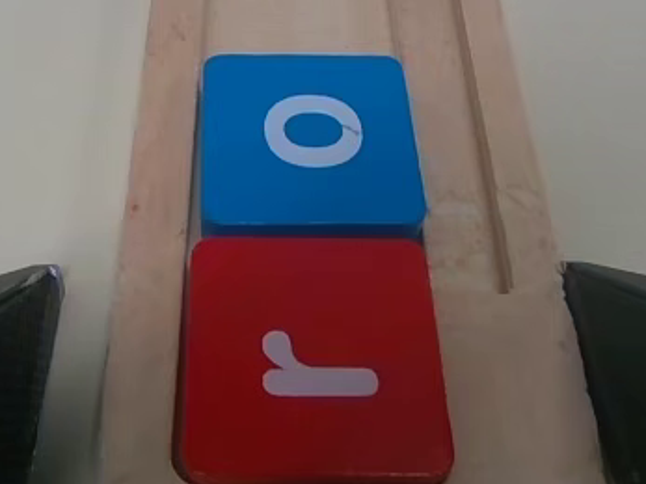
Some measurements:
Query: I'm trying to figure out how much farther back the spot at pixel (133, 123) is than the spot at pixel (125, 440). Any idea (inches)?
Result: approx. 1.1 inches
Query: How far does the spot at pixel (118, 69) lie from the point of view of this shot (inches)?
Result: approx. 4.8 inches
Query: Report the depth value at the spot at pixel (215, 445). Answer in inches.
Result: approx. 3.1 inches
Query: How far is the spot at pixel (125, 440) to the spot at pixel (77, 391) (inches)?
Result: approx. 0.5 inches
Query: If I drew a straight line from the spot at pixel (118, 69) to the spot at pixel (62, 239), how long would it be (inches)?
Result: approx. 1.3 inches
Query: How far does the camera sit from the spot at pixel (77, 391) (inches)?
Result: approx. 3.8 inches
